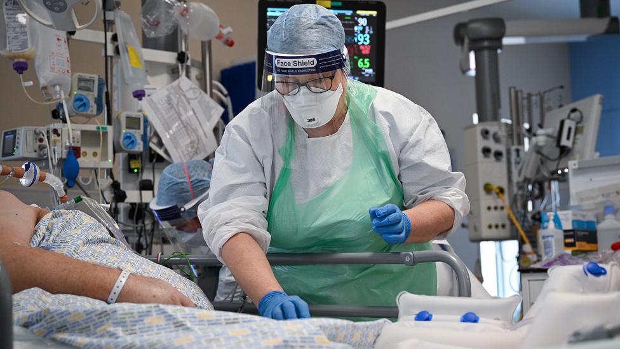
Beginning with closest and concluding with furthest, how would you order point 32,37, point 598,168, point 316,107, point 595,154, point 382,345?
point 382,345, point 316,107, point 32,37, point 598,168, point 595,154

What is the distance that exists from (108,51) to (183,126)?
588 mm

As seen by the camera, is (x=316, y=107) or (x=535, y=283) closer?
(x=316, y=107)

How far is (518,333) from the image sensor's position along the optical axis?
3.79 ft

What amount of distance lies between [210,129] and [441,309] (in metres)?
2.99

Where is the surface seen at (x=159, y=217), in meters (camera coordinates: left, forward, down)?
(0.72, 3.34, 0.20)

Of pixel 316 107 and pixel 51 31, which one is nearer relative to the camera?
pixel 316 107

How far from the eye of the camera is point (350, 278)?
2127 mm

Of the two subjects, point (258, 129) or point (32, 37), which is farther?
point (32, 37)

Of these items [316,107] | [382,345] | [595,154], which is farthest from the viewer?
[595,154]

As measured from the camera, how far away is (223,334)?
3.87ft

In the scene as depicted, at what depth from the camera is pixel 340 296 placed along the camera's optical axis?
212 cm

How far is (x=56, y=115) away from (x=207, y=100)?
35.7 inches

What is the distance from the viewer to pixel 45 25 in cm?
260

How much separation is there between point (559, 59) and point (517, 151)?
517 cm

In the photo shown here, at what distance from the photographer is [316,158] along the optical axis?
2107mm

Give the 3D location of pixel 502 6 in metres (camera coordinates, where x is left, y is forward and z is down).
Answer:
(-2.63, 9.54, -2.30)

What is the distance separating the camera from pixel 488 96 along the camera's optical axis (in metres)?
6.81

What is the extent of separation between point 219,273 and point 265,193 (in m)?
1.37

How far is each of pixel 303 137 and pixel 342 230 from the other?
314mm

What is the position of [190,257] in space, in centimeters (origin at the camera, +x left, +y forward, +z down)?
(42, 244, 29)

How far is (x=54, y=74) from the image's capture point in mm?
3451

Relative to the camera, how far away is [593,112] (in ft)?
16.4
